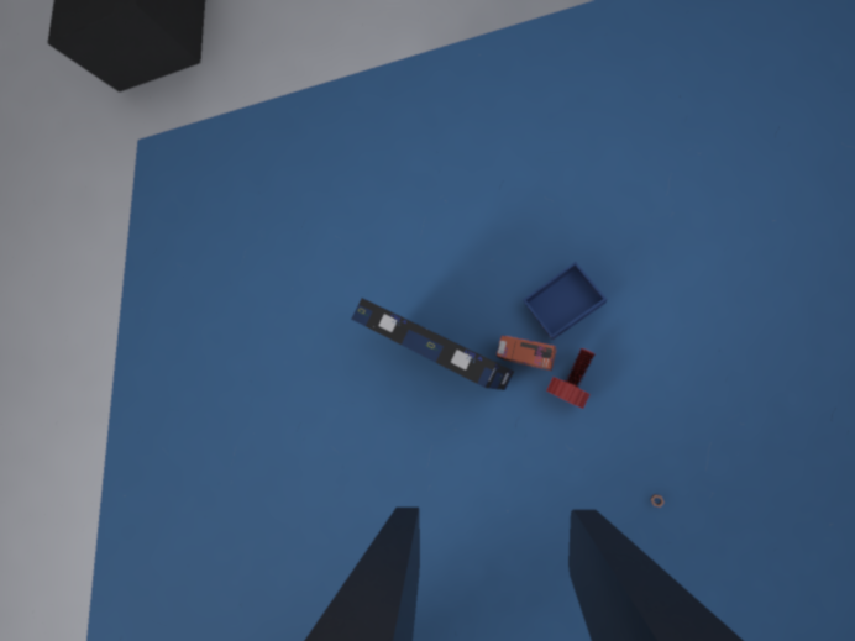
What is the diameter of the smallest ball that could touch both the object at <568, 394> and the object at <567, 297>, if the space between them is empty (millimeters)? 25 millimeters
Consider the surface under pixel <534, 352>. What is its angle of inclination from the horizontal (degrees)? 0 degrees
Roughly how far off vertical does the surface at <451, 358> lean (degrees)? 90 degrees
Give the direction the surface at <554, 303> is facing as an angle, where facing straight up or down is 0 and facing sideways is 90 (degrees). 0 degrees
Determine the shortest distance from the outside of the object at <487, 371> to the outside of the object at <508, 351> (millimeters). 5 millimeters
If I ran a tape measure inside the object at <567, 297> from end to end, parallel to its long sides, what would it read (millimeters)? 61 millimeters
